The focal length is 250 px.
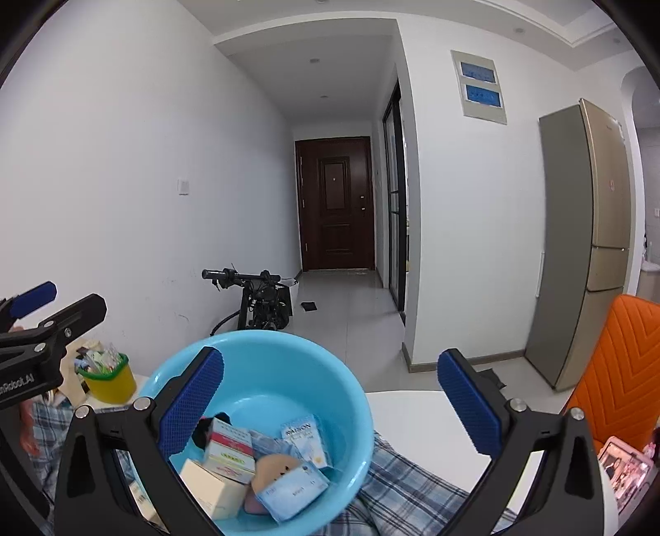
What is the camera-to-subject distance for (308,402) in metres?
0.34

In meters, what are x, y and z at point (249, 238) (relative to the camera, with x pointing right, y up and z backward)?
(-0.682, 0.323, -2.089)

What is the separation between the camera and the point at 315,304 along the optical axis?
289.0 centimetres

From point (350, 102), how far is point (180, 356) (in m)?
3.38

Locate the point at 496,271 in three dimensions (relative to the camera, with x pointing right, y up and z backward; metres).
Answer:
(1.051, 0.029, -1.341)

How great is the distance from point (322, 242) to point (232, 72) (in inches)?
117.78

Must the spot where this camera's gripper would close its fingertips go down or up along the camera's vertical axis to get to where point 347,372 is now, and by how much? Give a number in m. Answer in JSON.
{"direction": "down", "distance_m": 0.081}

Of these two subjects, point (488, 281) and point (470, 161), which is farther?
point (488, 281)

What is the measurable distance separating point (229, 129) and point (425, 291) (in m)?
1.78

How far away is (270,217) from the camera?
103.42 inches

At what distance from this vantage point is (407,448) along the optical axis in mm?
319

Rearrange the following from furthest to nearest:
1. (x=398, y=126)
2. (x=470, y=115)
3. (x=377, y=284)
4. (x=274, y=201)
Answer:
(x=377, y=284) > (x=274, y=201) > (x=398, y=126) > (x=470, y=115)

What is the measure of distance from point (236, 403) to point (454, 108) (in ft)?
5.41

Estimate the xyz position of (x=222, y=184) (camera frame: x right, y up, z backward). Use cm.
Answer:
(-74.0, 64.7, -158.0)

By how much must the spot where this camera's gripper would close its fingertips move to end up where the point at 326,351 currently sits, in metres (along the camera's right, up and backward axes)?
(-0.004, -0.063, -0.200)

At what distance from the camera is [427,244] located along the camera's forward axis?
135.1cm

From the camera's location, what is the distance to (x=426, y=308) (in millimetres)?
1461

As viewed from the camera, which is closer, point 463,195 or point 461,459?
point 461,459

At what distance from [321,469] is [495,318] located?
1636 mm

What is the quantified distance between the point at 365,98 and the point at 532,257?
2.59 metres

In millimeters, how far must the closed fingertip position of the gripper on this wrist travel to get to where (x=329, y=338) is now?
2061

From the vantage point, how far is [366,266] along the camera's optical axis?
418.2cm

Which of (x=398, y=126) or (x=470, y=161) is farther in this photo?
(x=398, y=126)

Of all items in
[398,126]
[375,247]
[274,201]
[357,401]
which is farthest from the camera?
[375,247]

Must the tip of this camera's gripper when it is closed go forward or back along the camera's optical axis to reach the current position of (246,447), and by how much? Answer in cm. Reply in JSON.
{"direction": "forward", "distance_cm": 11.8}

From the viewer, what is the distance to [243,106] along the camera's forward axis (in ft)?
5.75

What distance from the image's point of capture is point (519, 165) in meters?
1.13
